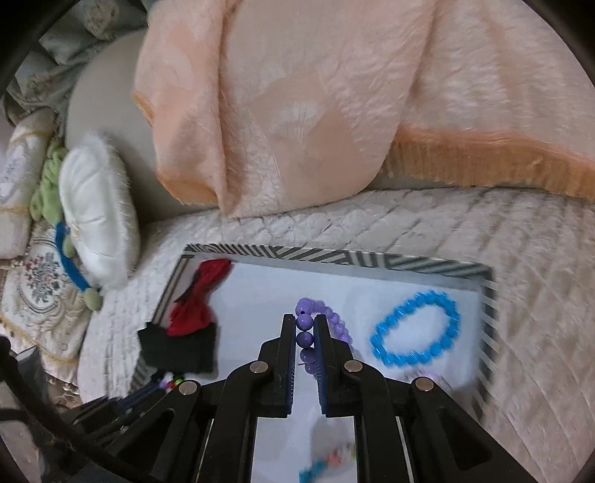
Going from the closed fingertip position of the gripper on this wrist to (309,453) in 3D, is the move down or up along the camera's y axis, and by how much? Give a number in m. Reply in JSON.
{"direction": "down", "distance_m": 0.111}

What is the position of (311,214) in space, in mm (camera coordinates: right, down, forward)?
(14, -58, 264)

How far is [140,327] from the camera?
1.037 ft

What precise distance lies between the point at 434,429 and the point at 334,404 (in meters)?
0.033

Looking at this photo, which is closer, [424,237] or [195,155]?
[424,237]

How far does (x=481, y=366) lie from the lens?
0.100 meters

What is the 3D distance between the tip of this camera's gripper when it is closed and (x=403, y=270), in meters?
0.089

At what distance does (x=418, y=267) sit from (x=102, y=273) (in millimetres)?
587

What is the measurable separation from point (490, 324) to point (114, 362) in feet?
1.783

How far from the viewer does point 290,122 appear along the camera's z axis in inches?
7.34

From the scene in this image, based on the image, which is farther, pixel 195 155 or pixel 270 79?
pixel 195 155

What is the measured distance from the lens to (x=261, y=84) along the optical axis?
0.167 metres

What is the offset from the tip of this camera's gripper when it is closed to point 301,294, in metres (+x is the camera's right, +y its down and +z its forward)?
(0.001, -0.008, 0.080)

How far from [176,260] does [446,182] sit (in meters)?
0.405

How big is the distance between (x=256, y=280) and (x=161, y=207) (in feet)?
1.298

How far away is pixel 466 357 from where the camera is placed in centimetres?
12.2

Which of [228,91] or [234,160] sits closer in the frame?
[228,91]

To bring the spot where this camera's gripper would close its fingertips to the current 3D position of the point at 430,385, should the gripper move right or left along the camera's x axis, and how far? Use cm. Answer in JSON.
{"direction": "right", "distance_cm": 4.2}

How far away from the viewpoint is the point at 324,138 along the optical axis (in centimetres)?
18.1

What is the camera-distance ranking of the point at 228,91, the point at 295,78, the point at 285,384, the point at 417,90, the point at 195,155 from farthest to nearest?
the point at 195,155 > the point at 228,91 > the point at 295,78 > the point at 417,90 > the point at 285,384

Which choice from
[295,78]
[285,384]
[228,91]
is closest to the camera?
[285,384]

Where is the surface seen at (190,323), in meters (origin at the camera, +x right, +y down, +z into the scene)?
(-0.113, 0.062, 0.213)

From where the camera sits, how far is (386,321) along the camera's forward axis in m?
0.159

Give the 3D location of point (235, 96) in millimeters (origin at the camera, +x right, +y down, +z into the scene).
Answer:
(-68, -176, 188)

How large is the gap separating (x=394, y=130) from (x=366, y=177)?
0.196ft

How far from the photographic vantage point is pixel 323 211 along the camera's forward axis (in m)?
0.258

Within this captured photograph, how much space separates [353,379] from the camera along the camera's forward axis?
0.069 metres
